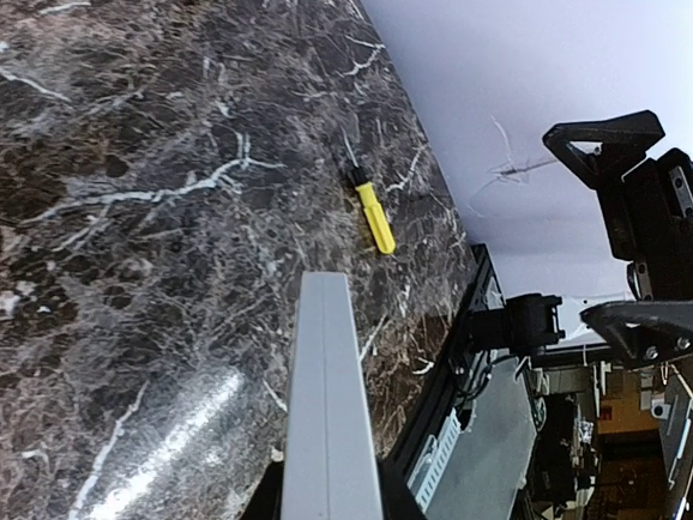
Give me the range from the camera to the spot at pixel (315, 181).
It's about 39.3 centimeters away.

How far is the spot at pixel (251, 304) to the spot at pixel (413, 96)?
Somewhere around 51.9 centimeters.

What distance is the spot at pixel (413, 96) from the camera at?
Its depth is about 67.0 centimeters.

Please compare the spot at pixel (480, 189) and the spot at pixel (251, 304) and say which is nearer to the camera.
The spot at pixel (251, 304) is closer to the camera.

Which is nearest the camera out of the spot at pixel (577, 308) and the spot at pixel (242, 162)?
I'd say the spot at pixel (242, 162).

